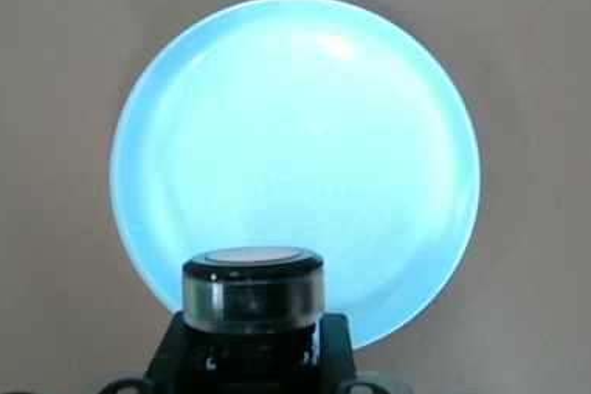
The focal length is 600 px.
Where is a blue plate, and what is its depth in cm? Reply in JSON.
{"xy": [293, 123], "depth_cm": 31.4}
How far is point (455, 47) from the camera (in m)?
0.312
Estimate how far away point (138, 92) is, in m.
0.304
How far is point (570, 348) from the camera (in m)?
0.326
